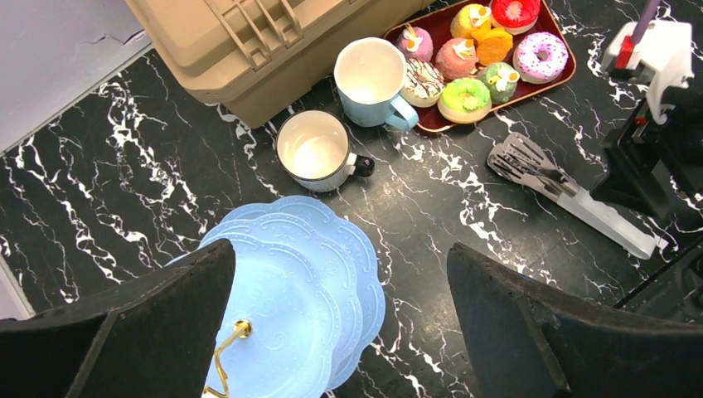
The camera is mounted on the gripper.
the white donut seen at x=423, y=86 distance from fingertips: 37.6 cm.
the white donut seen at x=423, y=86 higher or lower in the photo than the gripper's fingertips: Higher.
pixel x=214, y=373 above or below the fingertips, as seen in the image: Below.
